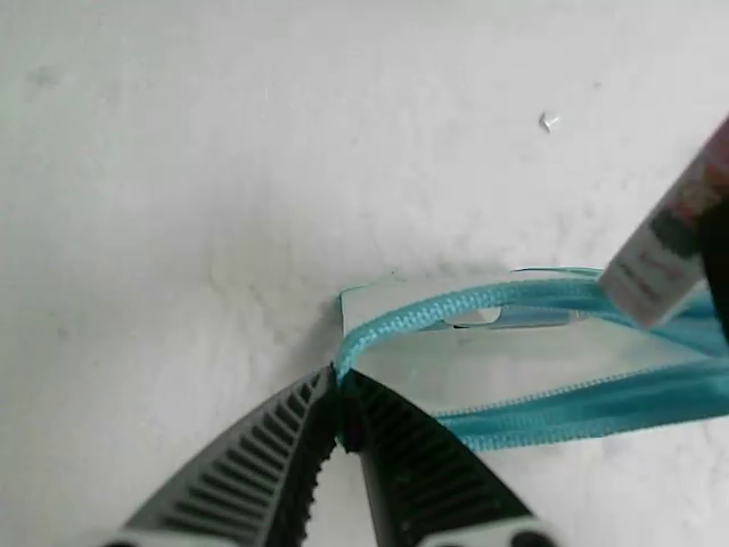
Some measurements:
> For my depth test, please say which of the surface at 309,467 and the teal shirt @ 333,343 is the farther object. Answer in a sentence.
I can't spot any teal shirt.
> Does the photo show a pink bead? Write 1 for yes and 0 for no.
0
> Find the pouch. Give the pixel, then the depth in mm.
502,352, 268 mm
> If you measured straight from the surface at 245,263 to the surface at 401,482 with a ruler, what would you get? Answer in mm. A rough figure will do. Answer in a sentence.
Measured point to point, the surface at 245,263 and the surface at 401,482 are 229 mm apart.
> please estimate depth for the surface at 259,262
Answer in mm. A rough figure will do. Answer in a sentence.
The range from the camera to the surface at 259,262 is 306 mm.
